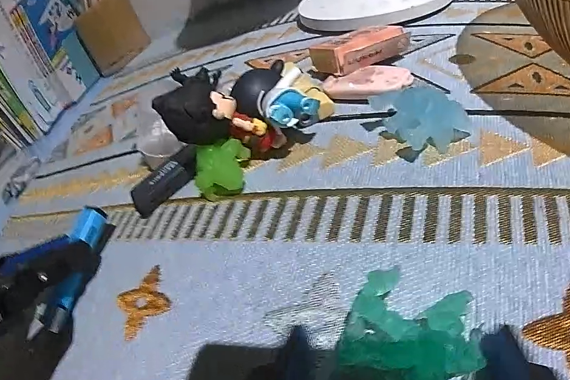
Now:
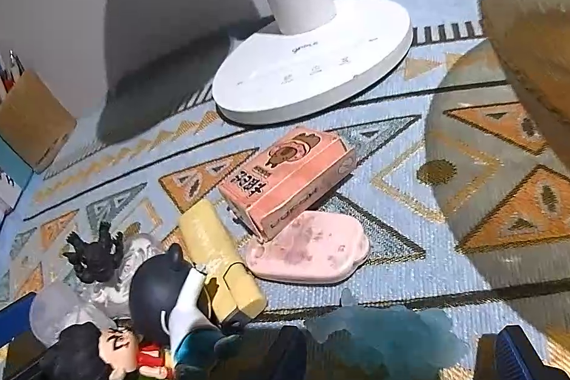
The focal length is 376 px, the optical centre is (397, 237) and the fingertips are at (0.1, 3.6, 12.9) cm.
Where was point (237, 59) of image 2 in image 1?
out of view
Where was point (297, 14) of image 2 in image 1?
out of view
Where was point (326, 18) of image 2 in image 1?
out of view
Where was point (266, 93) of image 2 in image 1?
[344, 12]
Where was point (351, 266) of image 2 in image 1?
[400, 86]
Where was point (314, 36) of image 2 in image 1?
out of view
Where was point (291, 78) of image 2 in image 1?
[364, 5]
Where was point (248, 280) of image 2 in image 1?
[324, 94]
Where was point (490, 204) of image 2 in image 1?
[496, 75]
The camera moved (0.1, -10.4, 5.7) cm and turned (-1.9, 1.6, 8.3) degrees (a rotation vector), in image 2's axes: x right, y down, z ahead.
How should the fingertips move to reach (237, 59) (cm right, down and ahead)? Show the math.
In image 1: out of view, so can't triangulate
Depth ≈ 25.8 cm
Right of the camera ≈ -12.9 cm
Down from the camera ≈ -14.3 cm
Offset = (right, down, depth) − fingertips = (-12.9, -14.3, 25.8) − (0.1, 3.6, 12.9) = (-13.0, -17.9, 12.9) cm
Would closing now pinch that exact spot? no
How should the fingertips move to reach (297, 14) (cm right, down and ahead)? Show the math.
In image 1: out of view, so can't triangulate
Depth ≈ 24.1 cm
Right of the camera ≈ -7.5 cm
Down from the camera ≈ -16.9 cm
Offset = (right, down, depth) − fingertips = (-7.5, -16.9, 24.1) − (0.1, 3.6, 12.9) = (-7.6, -20.5, 11.2) cm
Would closing now pinch that exact spot? no
